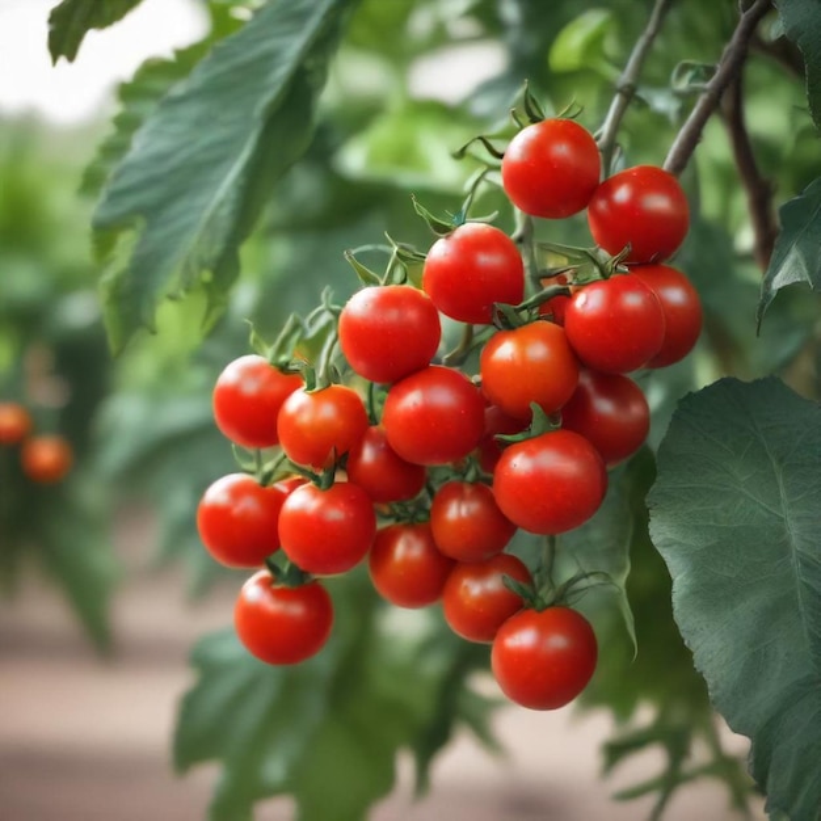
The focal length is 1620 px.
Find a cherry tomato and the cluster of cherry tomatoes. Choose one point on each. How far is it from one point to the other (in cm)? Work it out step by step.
Cherry tomato: at (550, 481), depth ≈ 40.3 cm
Cluster of cherry tomatoes: at (460, 422), depth ≈ 41.1 cm
Offset in the image plane ≈ 2.6 cm
Depth offset = 41.1 − 40.3 = 0.8 cm
Distance = √(offset in the image plane² + depth offset²) = √(2.6² + 0.8²) = 2.7 cm
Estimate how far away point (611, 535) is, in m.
0.46
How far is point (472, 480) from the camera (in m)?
0.43
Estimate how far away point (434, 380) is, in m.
0.41
